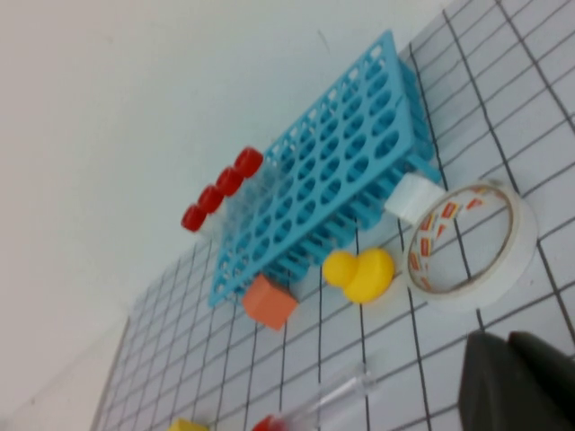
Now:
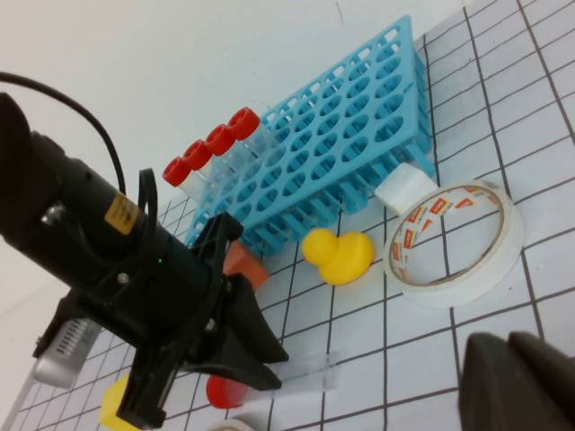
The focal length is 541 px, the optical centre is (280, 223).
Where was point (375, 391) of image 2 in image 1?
[416, 404]
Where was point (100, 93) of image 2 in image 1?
[111, 155]
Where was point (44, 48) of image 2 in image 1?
[53, 122]
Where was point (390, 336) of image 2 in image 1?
[422, 346]
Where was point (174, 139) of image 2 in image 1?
[188, 185]
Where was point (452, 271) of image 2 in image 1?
[472, 273]
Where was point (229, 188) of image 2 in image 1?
[246, 224]
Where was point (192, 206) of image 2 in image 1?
[215, 247]
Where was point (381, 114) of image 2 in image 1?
[377, 130]
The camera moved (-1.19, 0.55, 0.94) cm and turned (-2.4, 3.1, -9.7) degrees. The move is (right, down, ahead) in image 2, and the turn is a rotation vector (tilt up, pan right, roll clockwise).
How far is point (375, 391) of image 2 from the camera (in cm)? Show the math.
In image 1: (416, 404)
Lens distortion: small
Without the rotation = (416, 404) rotated by (2.4, -3.1, 9.7) degrees = (354, 395)
Disparity in x = 354 - 375 = -21 px
Pixels from centre = 354 - 280 = 74 px
Depth = (focal length × move right - pixels from centre × move ahead) / disparity = (541 × (-1.19) - 74 × 0.94) / (-21) = (-643.79 - 69.56) / (-21) = -713.35 / (-21) = 34.0 cm
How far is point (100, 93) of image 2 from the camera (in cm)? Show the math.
In image 1: (111, 155)
Lens distortion: small
Without the rotation = (111, 155) rotated by (2.4, -3.1, 9.7) degrees = (93, 100)
Disparity in x = 93 - 100 = -7 px, too small to triangulate
Estimated depth ≈ 70.3 cm
